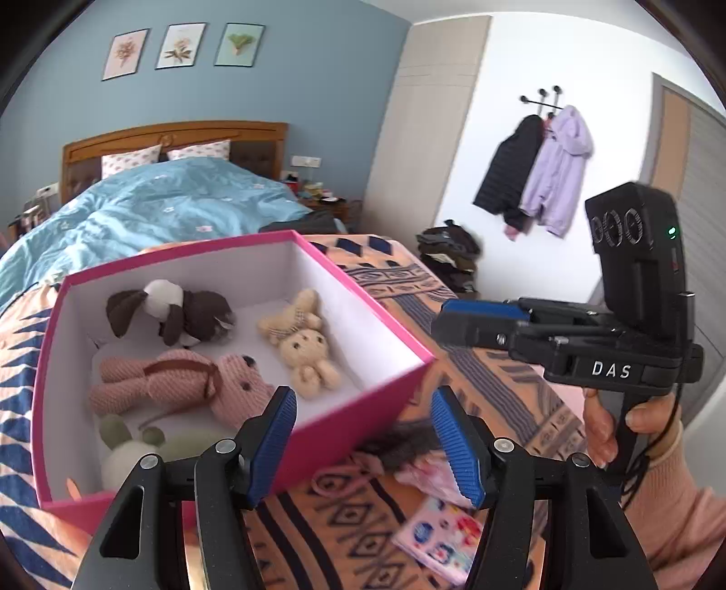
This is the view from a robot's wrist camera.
**how far away is the surface at [497, 316] from the camera in this shot
Give it in inches. Tell me briefly.**
The depth is 5.2 inches.

**Depth to the surface at [358, 175], please. Give it in inches. Tell me briefly.**
Approximately 88.1 inches.

**I want the depth gap: how far behind the surface at [475, 544] is the surface at [208, 160]? Give it in inches. Tell me briefly.**
That's about 43.6 inches.

**what depth is the surface at [240, 312] at
Give it in inches. Tell me briefly.**
About 13.3 inches from the camera.

**How distant is the surface at [328, 183] from the surface at [358, 175]? Give it in inches. Tell me briefly.**
approx 11.5 inches

**Which of the surface at [328, 183] and the surface at [188, 465] is at the front, depth-wise? Tell me briefly.**
The closer one is the surface at [188, 465].

